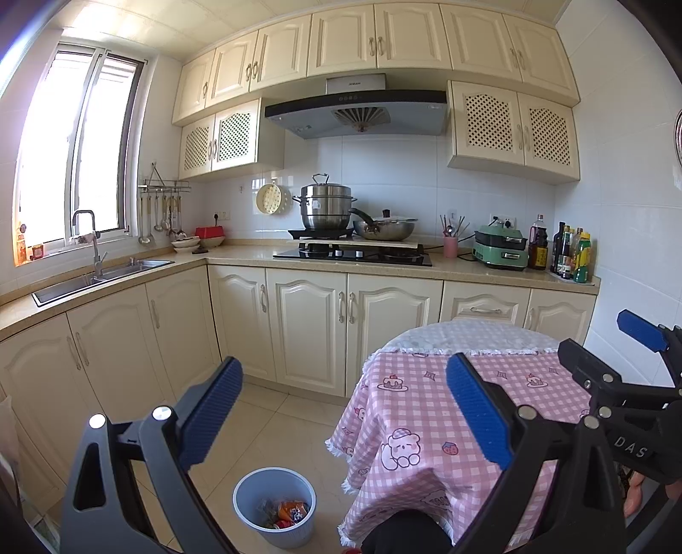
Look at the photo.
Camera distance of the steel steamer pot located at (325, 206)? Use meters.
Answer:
1.324 meters
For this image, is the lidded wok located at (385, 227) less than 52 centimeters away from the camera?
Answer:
no
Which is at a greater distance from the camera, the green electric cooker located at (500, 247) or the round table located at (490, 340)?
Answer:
the green electric cooker
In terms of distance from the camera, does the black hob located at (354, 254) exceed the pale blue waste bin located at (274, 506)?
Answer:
yes
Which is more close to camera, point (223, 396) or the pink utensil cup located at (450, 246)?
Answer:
point (223, 396)
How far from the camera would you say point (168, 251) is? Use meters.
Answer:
1.591 meters
